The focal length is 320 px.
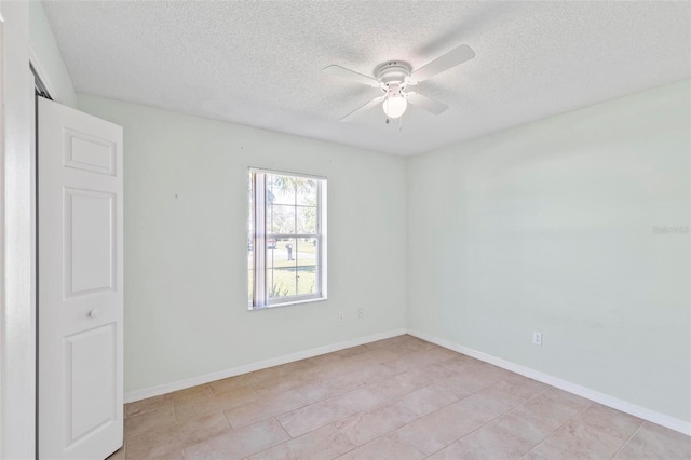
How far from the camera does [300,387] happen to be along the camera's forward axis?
298 cm

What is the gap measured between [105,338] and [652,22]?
3603 millimetres

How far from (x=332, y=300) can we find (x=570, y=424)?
2445 millimetres

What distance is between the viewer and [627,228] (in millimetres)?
2588

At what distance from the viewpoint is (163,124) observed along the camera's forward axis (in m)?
2.88

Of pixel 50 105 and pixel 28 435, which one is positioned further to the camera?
pixel 50 105

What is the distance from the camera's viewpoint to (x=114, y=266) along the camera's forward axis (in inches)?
82.3

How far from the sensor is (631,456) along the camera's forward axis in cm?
207

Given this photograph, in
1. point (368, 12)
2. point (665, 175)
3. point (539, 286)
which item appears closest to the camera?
point (368, 12)

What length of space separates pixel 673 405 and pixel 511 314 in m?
1.27

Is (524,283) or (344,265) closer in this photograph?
(524,283)

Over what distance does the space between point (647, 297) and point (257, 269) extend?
3400 millimetres

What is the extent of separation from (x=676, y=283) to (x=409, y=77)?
245 centimetres

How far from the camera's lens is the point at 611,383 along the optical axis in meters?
2.67

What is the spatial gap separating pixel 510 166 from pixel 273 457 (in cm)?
330

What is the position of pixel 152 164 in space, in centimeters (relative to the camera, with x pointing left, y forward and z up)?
(168, 284, 57)

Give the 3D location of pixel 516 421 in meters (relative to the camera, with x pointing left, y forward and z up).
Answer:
(-1.29, 2.44, -1.44)

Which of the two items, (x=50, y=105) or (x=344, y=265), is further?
(x=344, y=265)

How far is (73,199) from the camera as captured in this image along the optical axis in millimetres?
1854

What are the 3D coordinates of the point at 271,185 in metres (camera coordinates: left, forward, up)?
(0.82, 3.58, 0.49)

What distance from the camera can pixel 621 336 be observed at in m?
2.63

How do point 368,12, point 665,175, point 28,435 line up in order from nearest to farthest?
1. point 28,435
2. point 368,12
3. point 665,175

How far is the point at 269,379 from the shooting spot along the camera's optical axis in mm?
3133
